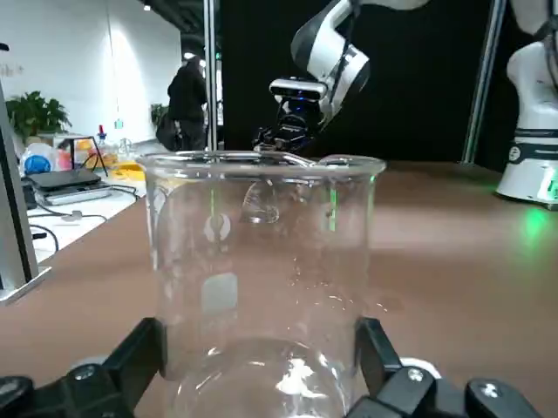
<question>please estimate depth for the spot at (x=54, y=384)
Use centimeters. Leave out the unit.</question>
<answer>10.0</answer>
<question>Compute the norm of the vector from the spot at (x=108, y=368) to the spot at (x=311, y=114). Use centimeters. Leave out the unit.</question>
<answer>54.4</answer>
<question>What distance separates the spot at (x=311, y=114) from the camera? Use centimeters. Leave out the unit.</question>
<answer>58.9</answer>
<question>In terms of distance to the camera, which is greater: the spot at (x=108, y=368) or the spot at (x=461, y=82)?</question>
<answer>spot at (x=461, y=82)</answer>
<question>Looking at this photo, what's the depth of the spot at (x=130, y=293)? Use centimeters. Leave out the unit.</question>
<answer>40.6</answer>
